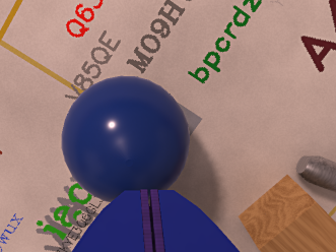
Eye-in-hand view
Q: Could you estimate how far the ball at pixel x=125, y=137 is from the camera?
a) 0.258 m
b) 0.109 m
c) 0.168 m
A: c
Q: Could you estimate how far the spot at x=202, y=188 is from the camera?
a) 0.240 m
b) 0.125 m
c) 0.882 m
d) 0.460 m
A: a
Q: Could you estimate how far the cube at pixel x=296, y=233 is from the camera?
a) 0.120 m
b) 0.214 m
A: b
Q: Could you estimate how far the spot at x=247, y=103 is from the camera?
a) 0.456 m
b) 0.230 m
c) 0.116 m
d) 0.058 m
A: b
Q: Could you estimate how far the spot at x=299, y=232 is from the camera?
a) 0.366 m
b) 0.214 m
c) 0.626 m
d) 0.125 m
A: b
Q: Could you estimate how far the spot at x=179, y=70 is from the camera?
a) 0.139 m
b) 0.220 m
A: b
